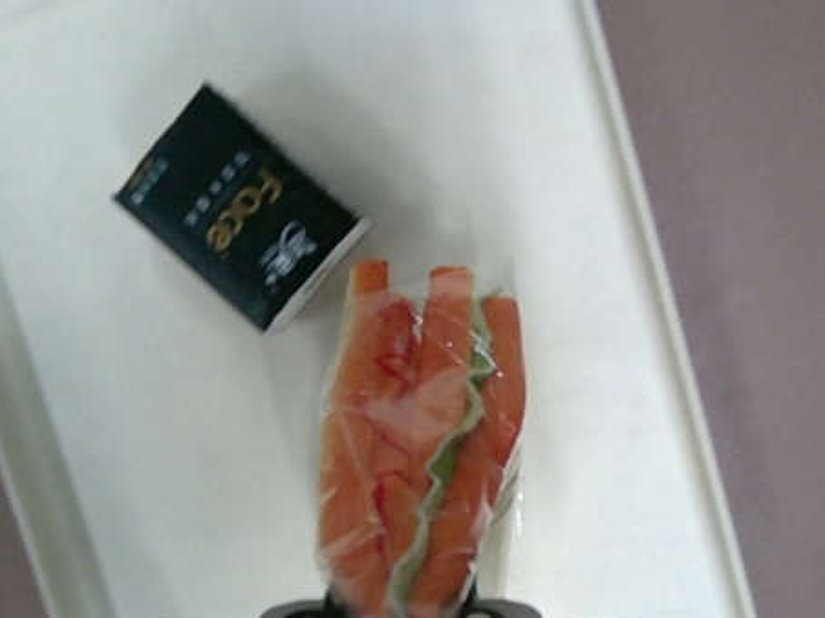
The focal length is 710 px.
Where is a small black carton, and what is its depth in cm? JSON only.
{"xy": [240, 229], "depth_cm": 24.2}
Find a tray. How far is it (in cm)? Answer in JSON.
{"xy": [33, 121], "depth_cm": 27.4}
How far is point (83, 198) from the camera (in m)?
0.275
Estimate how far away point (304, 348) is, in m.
0.273
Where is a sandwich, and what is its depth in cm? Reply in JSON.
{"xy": [419, 470], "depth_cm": 13.0}
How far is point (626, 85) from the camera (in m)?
0.256
